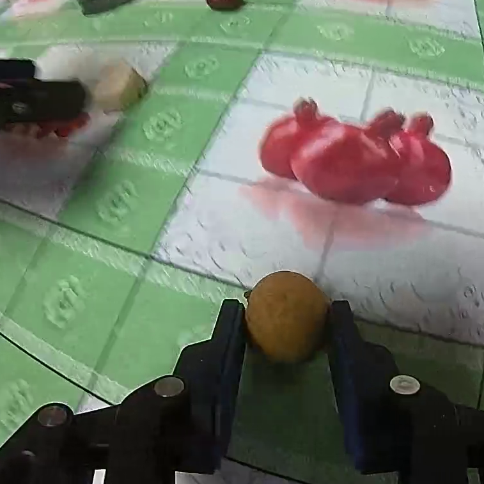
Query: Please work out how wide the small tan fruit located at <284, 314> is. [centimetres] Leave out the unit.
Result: 2
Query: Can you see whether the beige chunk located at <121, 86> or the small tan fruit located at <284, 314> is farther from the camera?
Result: beige chunk
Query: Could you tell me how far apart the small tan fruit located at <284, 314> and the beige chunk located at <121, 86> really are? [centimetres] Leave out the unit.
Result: 16
